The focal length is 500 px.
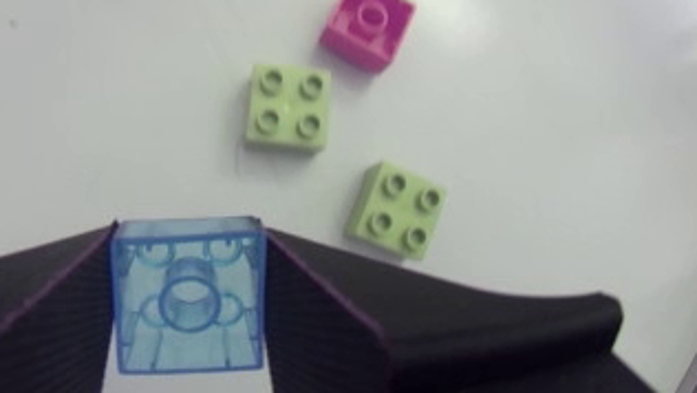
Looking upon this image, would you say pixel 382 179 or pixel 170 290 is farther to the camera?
pixel 382 179

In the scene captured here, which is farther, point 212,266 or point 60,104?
point 60,104

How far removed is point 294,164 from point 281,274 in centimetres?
12.2

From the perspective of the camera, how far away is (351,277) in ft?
0.243

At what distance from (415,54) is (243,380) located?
0.535ft

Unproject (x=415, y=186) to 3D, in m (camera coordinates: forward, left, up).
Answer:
(0.201, -0.027, 0.003)

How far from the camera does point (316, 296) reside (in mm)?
73

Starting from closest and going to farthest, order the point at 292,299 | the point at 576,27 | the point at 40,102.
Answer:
the point at 292,299
the point at 40,102
the point at 576,27

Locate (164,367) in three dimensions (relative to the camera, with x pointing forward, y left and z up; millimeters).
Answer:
(97, 36, -38)

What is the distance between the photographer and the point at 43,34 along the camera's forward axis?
0.597ft

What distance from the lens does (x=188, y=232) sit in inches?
3.76

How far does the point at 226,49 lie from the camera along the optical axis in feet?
0.671

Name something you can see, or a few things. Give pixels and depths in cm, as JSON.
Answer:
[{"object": "translucent blue brick", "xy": [188, 296], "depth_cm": 9.6}]

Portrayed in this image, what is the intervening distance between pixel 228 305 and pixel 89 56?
14.9cm

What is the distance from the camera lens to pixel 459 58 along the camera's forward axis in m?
0.236

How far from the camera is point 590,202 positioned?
0.252 m

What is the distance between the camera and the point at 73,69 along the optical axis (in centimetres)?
18.5
